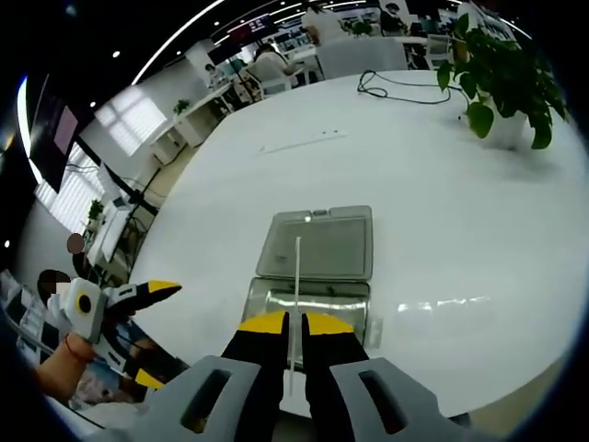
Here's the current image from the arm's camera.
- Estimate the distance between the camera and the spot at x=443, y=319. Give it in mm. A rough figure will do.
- The depth is 170 mm.
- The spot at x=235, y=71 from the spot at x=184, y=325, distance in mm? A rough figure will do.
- That's roughly 3814 mm.
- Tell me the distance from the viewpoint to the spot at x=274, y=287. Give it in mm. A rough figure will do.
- Somewhere near 278 mm.
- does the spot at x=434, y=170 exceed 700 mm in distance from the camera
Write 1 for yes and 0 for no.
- 0
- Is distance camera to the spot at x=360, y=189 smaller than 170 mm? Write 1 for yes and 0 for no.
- 0
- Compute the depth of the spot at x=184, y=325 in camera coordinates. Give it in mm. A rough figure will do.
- Depth: 317 mm.
